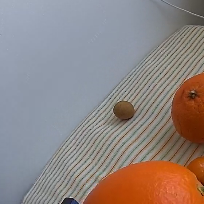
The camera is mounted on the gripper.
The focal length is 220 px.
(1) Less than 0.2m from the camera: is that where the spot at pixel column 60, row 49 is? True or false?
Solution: false
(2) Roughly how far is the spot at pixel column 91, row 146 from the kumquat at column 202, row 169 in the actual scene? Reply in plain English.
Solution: Around 0.161m.
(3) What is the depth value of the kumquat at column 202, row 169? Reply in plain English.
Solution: Approximately 0.172m.
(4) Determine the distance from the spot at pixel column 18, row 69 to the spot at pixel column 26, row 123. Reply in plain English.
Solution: 0.076m
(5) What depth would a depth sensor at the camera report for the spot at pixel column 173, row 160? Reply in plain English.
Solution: 0.213m, roughly.
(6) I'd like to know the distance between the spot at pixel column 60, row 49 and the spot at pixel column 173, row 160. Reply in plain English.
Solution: Roughly 0.207m.
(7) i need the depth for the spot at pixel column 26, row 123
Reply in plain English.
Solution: About 0.304m from the camera.
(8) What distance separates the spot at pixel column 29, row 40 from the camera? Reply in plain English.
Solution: 0.278m, roughly.
